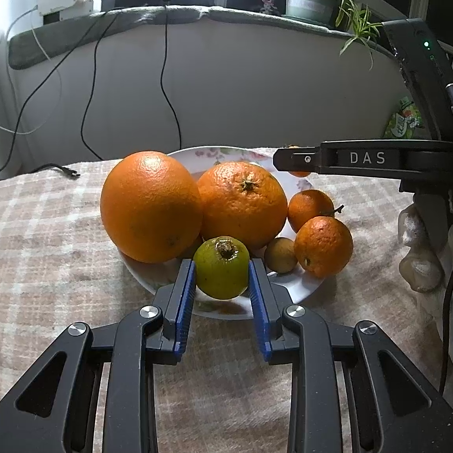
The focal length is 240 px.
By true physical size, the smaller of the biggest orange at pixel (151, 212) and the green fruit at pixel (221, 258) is the green fruit.
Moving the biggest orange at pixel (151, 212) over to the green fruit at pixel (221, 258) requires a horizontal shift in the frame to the right.
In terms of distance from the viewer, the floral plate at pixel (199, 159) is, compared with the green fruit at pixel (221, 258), farther.
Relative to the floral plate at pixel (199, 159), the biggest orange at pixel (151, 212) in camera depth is closer.
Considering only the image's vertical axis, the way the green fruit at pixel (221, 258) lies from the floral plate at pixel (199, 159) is down.
